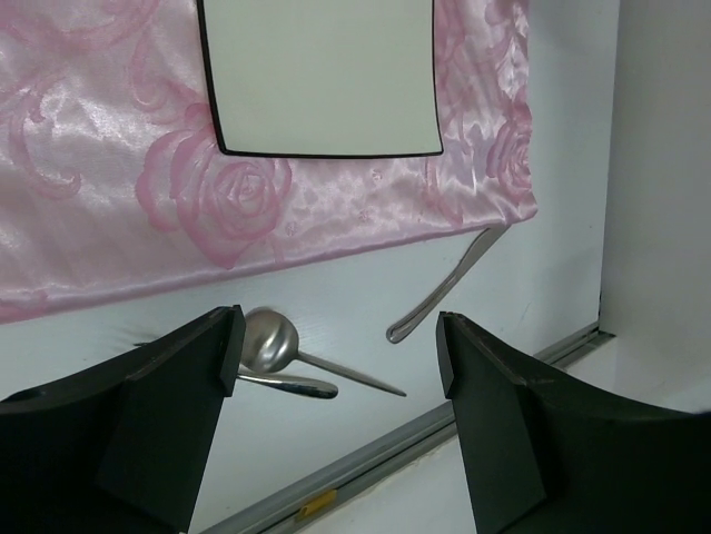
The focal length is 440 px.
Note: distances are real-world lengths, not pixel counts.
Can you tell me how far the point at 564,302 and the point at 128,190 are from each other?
23.95 inches

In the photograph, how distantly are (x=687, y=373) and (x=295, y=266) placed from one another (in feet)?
2.36

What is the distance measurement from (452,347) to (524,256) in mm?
474

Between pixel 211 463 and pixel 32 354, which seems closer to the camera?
pixel 32 354

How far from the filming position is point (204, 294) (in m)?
0.32

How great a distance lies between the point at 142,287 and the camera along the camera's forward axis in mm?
275

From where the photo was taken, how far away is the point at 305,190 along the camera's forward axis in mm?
340

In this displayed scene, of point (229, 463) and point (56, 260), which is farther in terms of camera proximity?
point (229, 463)

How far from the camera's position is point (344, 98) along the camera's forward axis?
351 mm

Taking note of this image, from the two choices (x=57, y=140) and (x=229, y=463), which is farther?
(x=229, y=463)

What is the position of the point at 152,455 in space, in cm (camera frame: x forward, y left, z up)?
(9.2, 4.3, -4.0)

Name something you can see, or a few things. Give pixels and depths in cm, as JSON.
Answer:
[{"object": "spoon", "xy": [269, 339], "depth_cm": 34.2}]

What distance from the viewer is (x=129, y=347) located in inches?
11.36

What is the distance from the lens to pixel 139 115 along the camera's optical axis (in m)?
0.27

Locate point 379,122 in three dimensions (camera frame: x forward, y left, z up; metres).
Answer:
(0.374, -0.021, 0.123)

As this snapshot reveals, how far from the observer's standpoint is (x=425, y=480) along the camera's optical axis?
0.49m

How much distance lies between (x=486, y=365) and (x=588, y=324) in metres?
0.71

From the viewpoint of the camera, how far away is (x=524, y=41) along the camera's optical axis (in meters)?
0.49
